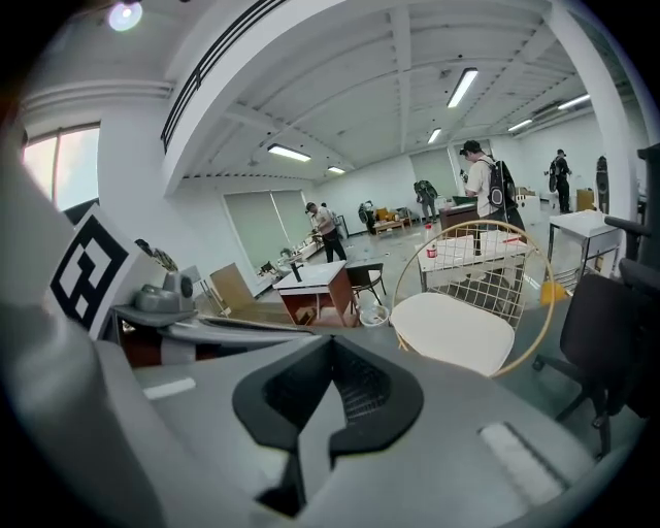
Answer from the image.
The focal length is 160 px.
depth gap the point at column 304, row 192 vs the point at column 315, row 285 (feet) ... 14.0
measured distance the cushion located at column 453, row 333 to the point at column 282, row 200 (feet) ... 16.0
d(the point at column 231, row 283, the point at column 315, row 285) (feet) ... 7.8
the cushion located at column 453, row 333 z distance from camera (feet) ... 1.2
